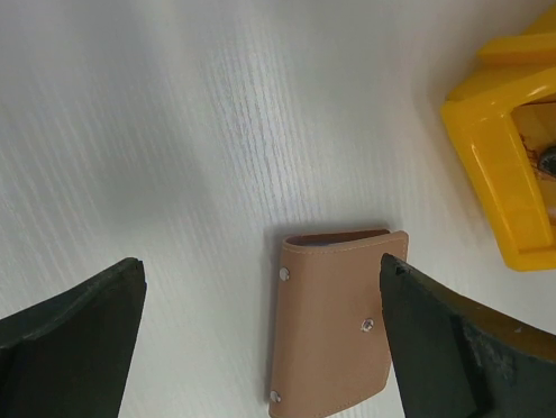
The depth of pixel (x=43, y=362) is 7.9 cm.
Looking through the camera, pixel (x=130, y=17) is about 17.3 cm away.
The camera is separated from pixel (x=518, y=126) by 22.9 cm.
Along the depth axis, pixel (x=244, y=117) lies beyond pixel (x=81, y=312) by 10.8 cm.
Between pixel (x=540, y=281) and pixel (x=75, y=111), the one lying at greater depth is pixel (x=540, y=281).
